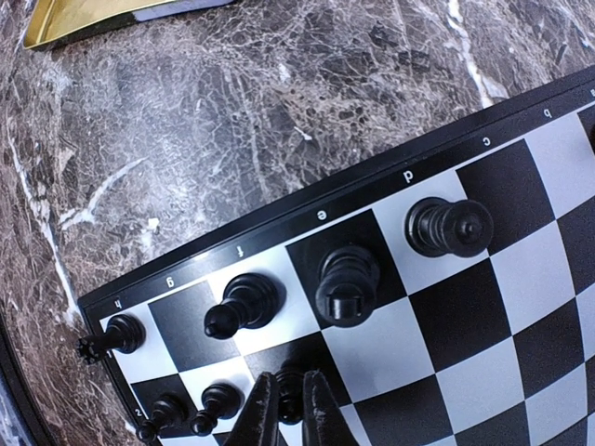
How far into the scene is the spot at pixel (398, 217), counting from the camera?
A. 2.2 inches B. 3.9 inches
B
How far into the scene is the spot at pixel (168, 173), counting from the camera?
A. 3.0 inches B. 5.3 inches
B
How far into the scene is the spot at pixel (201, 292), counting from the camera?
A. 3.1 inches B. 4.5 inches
B
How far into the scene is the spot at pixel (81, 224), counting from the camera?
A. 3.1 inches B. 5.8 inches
B
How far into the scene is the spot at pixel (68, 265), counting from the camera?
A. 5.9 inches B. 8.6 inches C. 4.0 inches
A
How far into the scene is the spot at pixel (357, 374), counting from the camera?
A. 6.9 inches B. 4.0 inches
B
